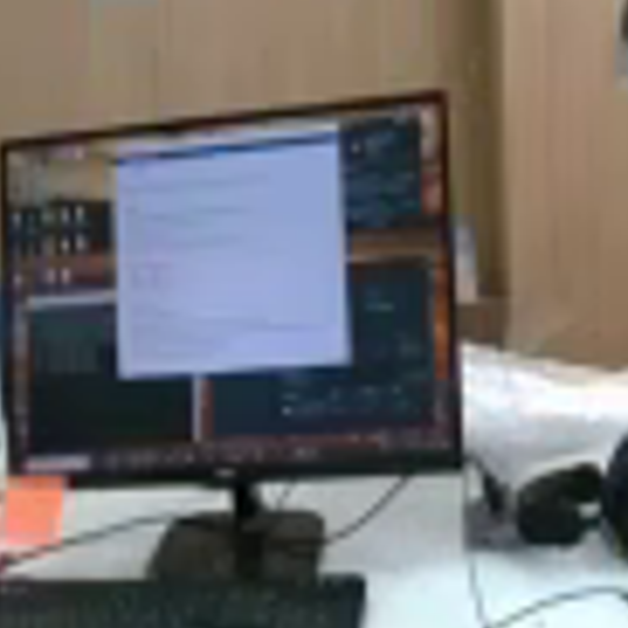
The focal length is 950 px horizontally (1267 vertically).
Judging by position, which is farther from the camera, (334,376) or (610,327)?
(610,327)

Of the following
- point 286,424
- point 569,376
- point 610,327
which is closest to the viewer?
point 286,424

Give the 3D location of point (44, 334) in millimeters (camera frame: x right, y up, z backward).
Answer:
(-325, -19, -1133)

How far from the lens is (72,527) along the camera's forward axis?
1.242 metres

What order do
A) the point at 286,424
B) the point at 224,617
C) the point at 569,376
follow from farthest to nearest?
1. the point at 569,376
2. the point at 286,424
3. the point at 224,617

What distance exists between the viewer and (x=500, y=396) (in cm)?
115.9

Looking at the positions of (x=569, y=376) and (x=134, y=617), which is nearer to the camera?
(x=134, y=617)

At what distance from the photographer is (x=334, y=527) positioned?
1.176 metres

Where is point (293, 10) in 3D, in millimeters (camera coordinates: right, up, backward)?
(-61, 658, -2696)

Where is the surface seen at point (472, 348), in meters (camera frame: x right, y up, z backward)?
(0.203, -0.033, -1.230)

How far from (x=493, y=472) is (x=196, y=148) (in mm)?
464

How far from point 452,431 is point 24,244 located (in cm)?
53.7

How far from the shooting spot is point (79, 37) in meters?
2.684

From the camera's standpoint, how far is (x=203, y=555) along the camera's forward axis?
3.649ft

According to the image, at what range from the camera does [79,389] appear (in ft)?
3.687

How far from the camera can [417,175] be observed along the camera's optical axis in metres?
1.070

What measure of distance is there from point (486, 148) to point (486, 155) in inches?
0.59

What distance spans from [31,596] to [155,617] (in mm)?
166

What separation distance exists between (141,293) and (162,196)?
90mm

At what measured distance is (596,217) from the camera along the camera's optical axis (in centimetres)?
258.6

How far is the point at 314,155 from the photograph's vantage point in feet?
3.559

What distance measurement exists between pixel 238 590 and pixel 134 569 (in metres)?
0.156

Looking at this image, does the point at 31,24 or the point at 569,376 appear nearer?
the point at 569,376
